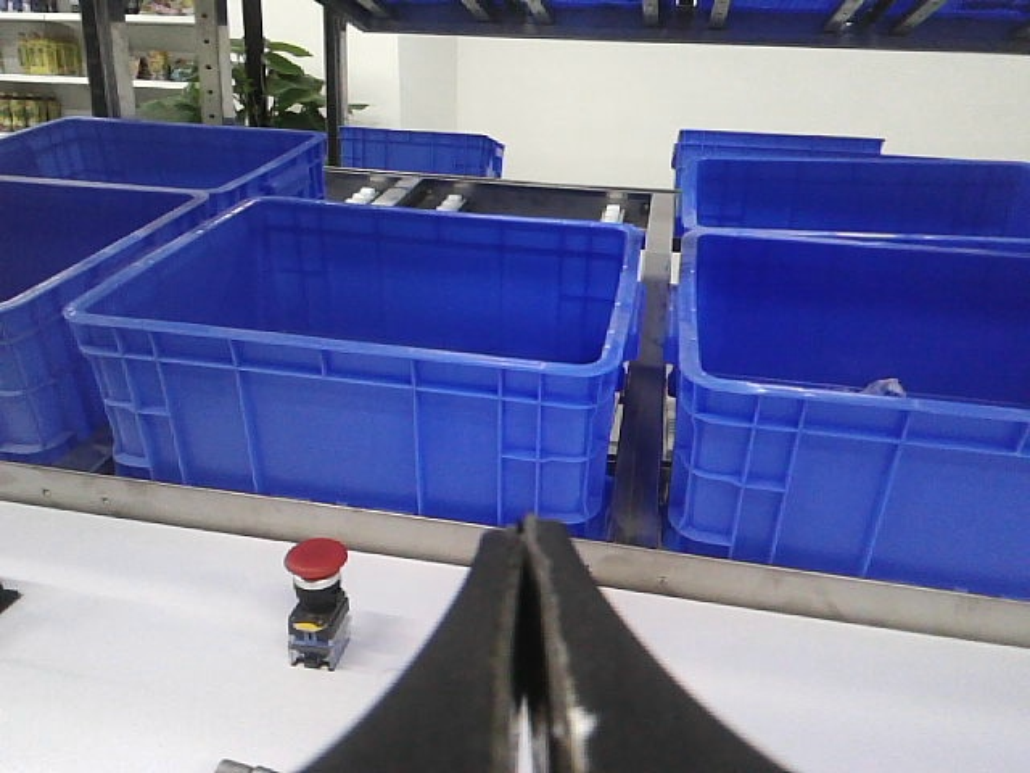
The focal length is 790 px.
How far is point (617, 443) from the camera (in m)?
0.708
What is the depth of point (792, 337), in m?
0.813
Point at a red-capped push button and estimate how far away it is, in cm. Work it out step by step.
Location: (316, 559)
Opposite edges: (287, 566), (346, 551)
Span in the image = sqrt((346 - 287)^2 + (566 - 551)^2) = 61 px
Real span: about 3.6 cm
Distance = focal length * real span / span in the image = 790 * 3.6 / 61 = 46.6 cm
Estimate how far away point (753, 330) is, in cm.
81.7
